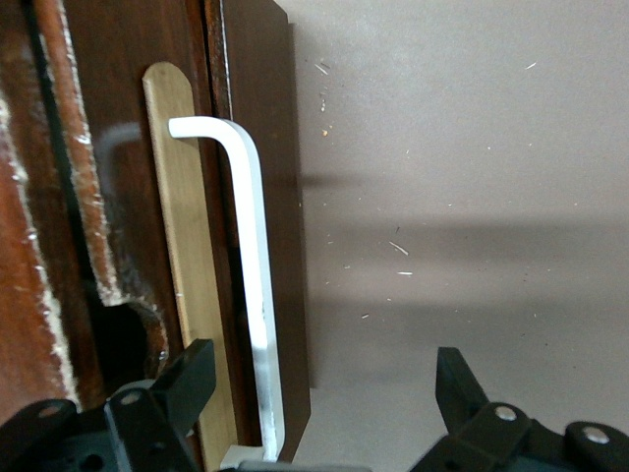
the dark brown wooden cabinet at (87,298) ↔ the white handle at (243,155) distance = 72 millimeters.
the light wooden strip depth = 141 millimeters.
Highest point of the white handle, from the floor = 159 millimeters.
